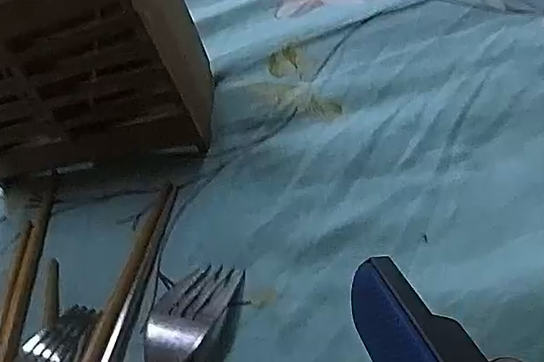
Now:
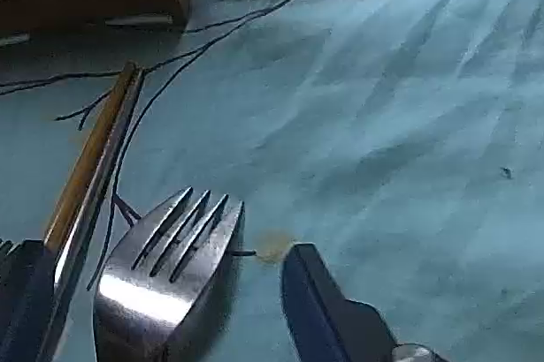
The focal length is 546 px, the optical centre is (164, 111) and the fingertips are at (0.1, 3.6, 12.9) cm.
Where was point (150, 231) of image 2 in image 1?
[180, 292]
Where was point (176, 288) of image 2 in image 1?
[197, 324]
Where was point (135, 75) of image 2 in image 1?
[171, 190]
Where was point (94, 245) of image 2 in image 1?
[144, 305]
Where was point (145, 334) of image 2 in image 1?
[177, 353]
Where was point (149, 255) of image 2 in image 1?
[179, 307]
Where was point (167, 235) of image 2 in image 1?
[191, 294]
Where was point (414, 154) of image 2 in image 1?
[359, 230]
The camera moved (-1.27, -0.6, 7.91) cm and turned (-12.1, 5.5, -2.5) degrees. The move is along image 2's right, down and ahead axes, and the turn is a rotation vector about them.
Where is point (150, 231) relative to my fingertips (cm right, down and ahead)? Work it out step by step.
Same point in image 1: (180, 292)
Lens distortion: too large to triangulate
Estimated depth ≈ 14.6 cm
Right of the camera = (x - centre x) · depth / focal length = (150 - 164) · 14.6 / 546 = -0.4 cm
Down from the camera = (y - centre y) · depth / focal length = (231 - 111) · 14.6 / 546 = 3.2 cm
From the fingertips = (right, down, depth) - fingertips = (-0.4, 3.2, 14.6) - (0.1, 3.6, 12.9) = (-0.5, -0.4, 1.7) cm
Between the fingers? no
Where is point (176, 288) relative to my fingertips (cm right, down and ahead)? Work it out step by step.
Same point in image 1: (197, 324)
Lens distortion: too large to triangulate
Estimated depth ≈ 13.2 cm
Right of the camera = (x - centre x) · depth / focal length = (176 - 164) · 13.2 / 546 = 0.3 cm
Down from the camera = (y - centre y) · depth / focal length = (288 - 111) · 13.2 / 546 = 4.3 cm
From the fingertips = (right, down, depth) - fingertips = (0.3, 4.3, 13.2) - (0.1, 3.6, 12.9) = (0.2, 0.7, 0.3) cm
Between the fingers? yes
